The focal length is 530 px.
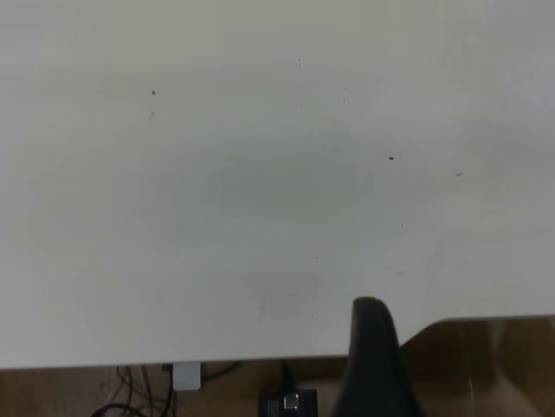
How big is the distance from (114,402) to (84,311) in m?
0.95

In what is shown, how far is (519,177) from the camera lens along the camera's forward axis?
45.0 cm

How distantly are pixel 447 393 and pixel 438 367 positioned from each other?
0.203ft

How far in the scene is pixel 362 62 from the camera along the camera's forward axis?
1.564 ft

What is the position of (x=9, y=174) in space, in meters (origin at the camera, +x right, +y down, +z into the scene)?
(-0.224, -0.033, 0.440)

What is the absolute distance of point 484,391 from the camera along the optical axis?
1.23 m

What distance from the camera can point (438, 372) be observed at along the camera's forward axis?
48.68 inches

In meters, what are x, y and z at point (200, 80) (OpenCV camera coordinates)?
(-0.073, -0.118, 0.469)

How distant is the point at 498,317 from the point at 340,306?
0.12 meters

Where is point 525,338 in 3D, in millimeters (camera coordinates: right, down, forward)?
(566, 289, 1253)

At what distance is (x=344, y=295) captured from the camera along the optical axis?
41.9 centimetres

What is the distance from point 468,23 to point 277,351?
33.8 cm

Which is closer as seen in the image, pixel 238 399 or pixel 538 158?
pixel 538 158

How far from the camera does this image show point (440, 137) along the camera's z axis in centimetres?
45.8

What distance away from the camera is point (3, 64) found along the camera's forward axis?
468 millimetres

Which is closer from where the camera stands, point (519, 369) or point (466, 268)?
point (466, 268)

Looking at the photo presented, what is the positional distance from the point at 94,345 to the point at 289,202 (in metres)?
0.19

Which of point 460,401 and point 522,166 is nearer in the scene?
point 522,166

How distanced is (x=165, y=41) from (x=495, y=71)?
29.5cm

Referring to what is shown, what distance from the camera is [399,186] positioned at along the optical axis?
17.54 inches

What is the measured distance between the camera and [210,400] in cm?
125.3
